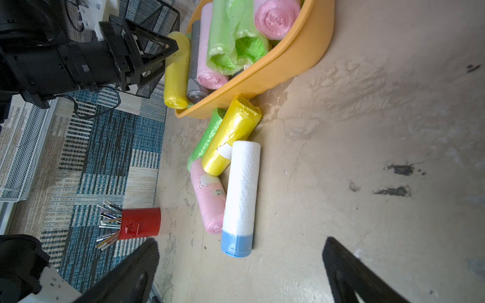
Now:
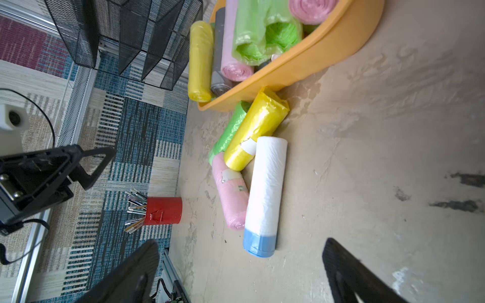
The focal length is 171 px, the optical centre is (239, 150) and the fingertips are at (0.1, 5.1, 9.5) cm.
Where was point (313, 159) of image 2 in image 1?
[283, 160]
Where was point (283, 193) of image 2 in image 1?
[258, 193]
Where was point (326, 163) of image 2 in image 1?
[294, 163]
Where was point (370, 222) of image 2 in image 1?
[330, 213]
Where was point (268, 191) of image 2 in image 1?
[243, 192]
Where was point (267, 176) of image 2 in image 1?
[242, 178]
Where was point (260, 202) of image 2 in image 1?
[236, 203]
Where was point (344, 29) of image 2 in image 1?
[301, 45]
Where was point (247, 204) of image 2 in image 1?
[224, 207]
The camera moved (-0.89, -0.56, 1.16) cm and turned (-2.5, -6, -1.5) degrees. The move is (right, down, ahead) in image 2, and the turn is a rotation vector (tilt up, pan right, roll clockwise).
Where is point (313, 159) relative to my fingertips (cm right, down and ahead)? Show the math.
Match in image 1: (283, 160)
Lens distortion: small
Corrected for the turn = (283, 160) rotated by (2.5, 6, 1.5) degrees = (302, 154)
Shift in x = 302 - 313 = -11 px
Pixels from centre = 302 - 239 = 63 px
Depth = (focal length * move right - pixels from centre * move ahead) / shift = (171 * (-0.89) - 63 * 1.16) / (-11) = (-152.19 - 73.08) / (-11) = -225.27 / (-11) = 20.5 cm
Right of the camera = (x - centre x) * depth / focal length = (313 - 239) * 20.5 / 171 = 8.9 cm
Down from the camera = (y - centre y) * depth / focal length = (159 - 150) * 20.5 / 171 = 1.1 cm
Offset = (right, down, depth) - fingertips = (8.9, 1.1, 20.5) - (0.1, 5.1, 9.5) = (8.8, -4.0, 11.0) cm
Between the fingers? no
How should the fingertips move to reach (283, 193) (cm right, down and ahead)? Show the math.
Match in image 1: (258, 193)
Lens distortion: small
Corrected for the turn = (258, 193) rotated by (2.5, 6, 1.5) degrees = (275, 187)
Shift in x = 275 - 283 = -8 px, too small to triangulate
Depth ~ 24.3 cm
Right of the camera ~ 6.3 cm
Down from the camera ~ 5.7 cm
Offset = (right, down, depth) - fingertips = (6.3, 5.7, 24.3) - (0.1, 5.1, 9.5) = (6.2, 0.6, 14.8) cm
Between the fingers? no
